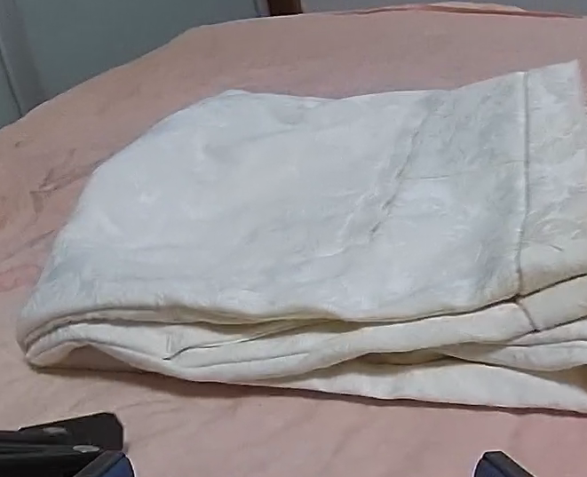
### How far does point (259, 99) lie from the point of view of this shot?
39.5 cm.

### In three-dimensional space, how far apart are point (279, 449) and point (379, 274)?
7.7 cm.

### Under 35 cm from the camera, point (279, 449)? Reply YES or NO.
YES.

